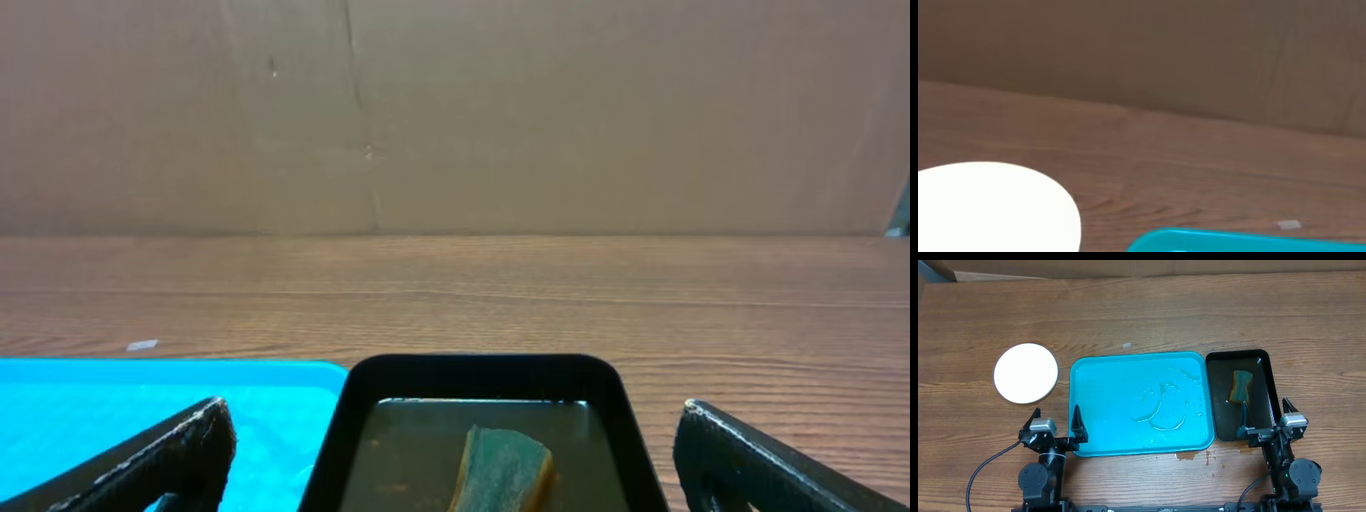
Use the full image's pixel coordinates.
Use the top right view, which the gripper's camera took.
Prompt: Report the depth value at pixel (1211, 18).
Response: 53.9 cm.

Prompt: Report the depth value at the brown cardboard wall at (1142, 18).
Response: 54.8 cm.

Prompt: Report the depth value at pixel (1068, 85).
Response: 60.6 cm.

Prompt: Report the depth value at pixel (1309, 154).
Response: 53.1 cm.

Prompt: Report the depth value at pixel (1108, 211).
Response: 37.4 cm.

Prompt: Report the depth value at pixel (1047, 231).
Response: 32.8 cm.

